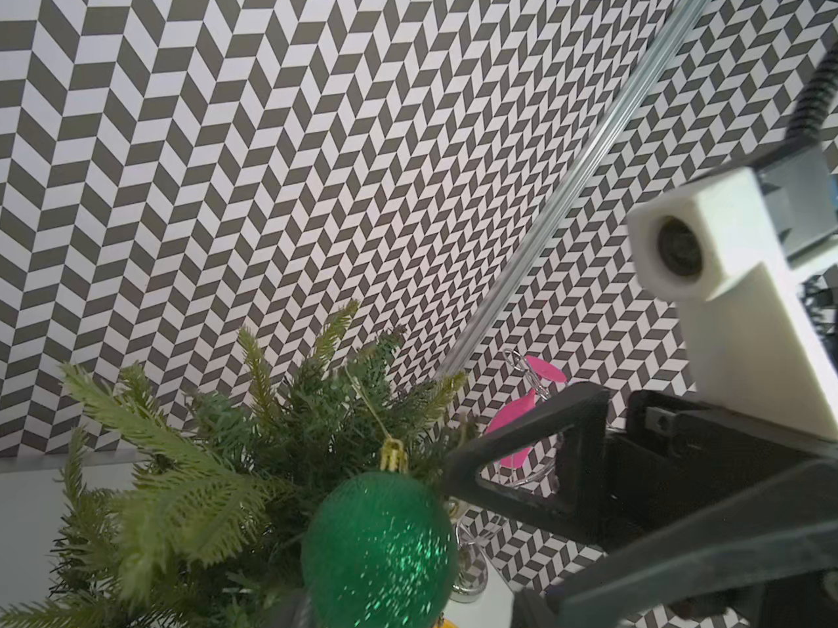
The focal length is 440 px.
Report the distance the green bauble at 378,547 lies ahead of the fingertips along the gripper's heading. 5 cm
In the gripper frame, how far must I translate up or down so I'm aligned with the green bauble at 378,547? down 4 cm
